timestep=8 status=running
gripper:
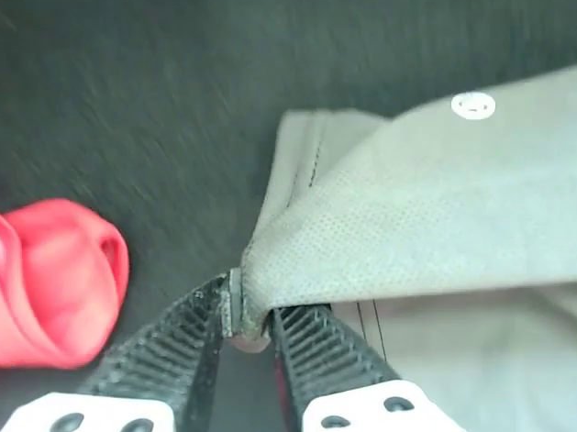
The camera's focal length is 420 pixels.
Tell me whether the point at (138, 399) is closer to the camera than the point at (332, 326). yes
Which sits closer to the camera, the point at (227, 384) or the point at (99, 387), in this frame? the point at (99, 387)
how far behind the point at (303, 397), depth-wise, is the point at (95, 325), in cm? 9.3 centimeters
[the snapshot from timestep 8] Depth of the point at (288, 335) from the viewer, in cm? 10.0 centimeters
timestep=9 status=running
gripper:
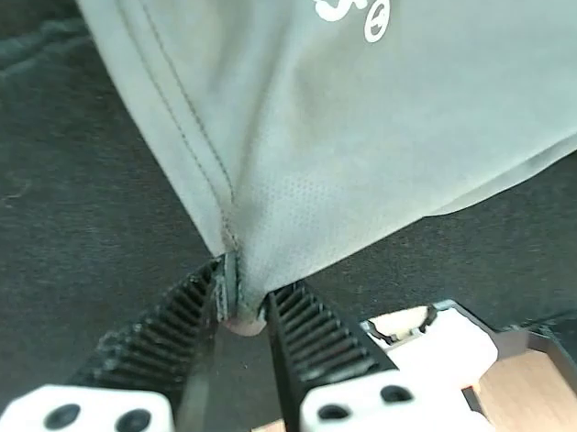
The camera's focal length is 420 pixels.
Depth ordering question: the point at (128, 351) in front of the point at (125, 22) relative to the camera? yes
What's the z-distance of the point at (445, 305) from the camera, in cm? 25.1 centimeters
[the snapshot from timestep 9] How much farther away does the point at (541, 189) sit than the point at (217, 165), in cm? 5.8 centimeters
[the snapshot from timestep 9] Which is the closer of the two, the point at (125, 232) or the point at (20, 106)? the point at (20, 106)
